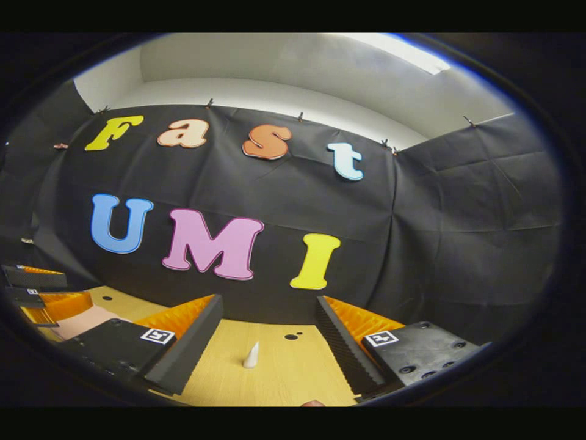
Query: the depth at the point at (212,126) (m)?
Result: 0.702
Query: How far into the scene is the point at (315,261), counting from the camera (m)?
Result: 0.767
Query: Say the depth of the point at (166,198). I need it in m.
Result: 0.634
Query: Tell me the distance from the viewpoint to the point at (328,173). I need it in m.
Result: 0.814
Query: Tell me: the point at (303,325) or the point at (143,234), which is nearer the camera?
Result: point at (143,234)
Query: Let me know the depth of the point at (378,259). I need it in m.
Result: 0.851
